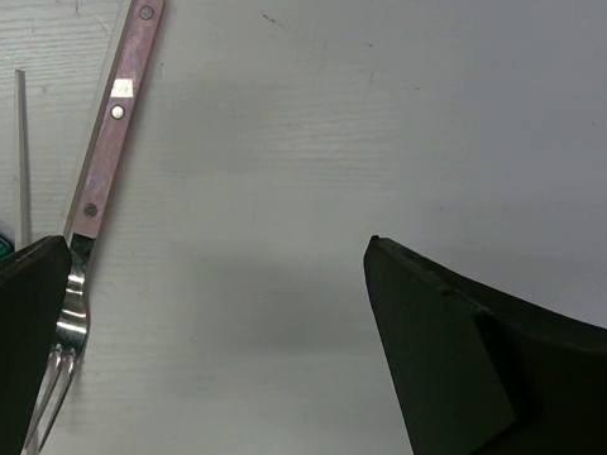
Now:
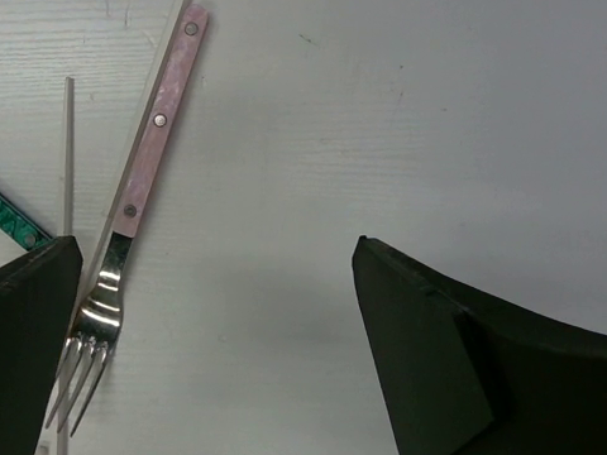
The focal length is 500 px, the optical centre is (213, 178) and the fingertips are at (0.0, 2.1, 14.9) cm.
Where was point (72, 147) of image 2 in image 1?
[26, 145]
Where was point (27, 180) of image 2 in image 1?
out of view
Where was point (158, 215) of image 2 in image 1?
[121, 213]
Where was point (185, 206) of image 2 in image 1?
[149, 202]
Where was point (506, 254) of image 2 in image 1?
[486, 237]
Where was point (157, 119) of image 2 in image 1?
[115, 111]
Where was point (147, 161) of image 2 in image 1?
[106, 156]
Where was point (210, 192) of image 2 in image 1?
[175, 186]
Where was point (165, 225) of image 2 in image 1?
[128, 223]
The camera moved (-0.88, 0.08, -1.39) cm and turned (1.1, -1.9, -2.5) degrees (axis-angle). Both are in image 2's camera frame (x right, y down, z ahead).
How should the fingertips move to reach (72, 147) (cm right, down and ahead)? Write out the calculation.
Match in image 1: (26, 145)
Lens distortion: small
With the camera's turn undone = (26, 145) rotated by (-1.1, 1.9, 2.5) degrees = (46, 147)
Disparity in x = 46 − 72 = -26 px
Pixels from centre = 46 − 213 = -167 px
Depth = (focal length × move right − pixels from centre × move ahead) / disparity = (500 × (-0.88) − (-167) × (-1.39)) / (-26) = (-440 − 232.13) / (-26) = -672.13 / (-26) = 25.9 cm
Right of the camera = (x − centre x) × depth / focal length = (72 − 213) × 25.9 / 500 = -7.3 cm
Down from the camera = (y − centre y) × depth / focal length = (147 − 178) × 25.9 / 500 = -1.6 cm
From the fingertips = (right, down, depth) − fingertips = (-7.3, -1.6, 25.9) − (0.0, 2.1, 14.9) = (-7.3, -3.7, 11.0) cm
Between the fingers? no
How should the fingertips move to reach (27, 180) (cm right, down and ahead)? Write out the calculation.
Match in image 1: out of view, so can't triangulate
Depth ≈ 25.4 cm
Right of the camera = (x − centre x) × depth / focal length = (27 − 213) × 25.4 / 500 = -9.4 cm
Down from the camera = (y − centre y) × depth / focal length = (180 − 178) × 25.4 / 500 = 0.1 cm
From the fingertips = (right, down, depth) − fingertips = (-9.4, 0.1, 25.4) − (0.0, 2.1, 14.9) = (-9.4, -2.0, 10.5) cm
Between the fingers? no
